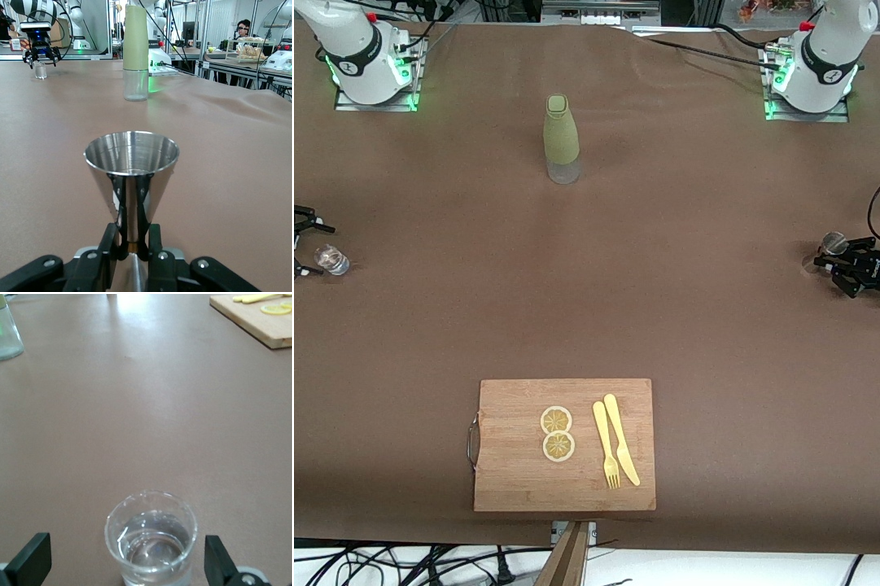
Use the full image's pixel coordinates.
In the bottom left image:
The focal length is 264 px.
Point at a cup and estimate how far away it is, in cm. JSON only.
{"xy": [151, 547], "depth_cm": 16.6}
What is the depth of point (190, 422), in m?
0.299
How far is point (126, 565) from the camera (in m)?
0.125
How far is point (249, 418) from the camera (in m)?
0.296
